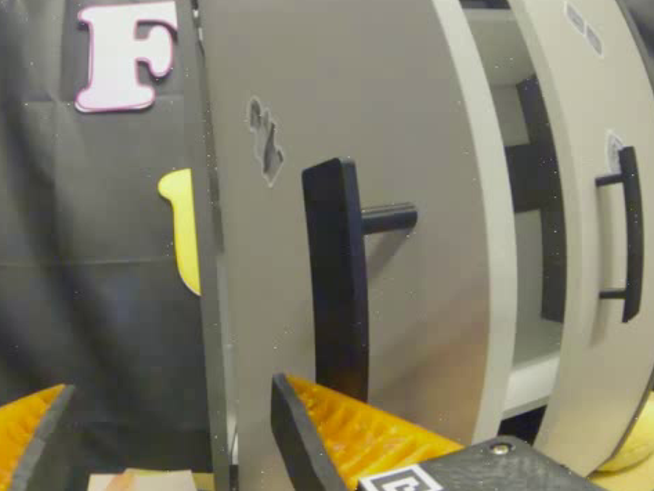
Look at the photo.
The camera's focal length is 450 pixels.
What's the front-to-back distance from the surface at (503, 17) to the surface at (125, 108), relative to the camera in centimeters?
42.7

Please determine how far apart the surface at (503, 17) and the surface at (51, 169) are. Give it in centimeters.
90.4

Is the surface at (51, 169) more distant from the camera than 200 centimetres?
no

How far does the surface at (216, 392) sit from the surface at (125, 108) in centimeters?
78.0

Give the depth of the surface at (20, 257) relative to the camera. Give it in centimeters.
76.4

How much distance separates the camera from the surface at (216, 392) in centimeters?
37.1

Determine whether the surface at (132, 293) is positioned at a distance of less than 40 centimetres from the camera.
no

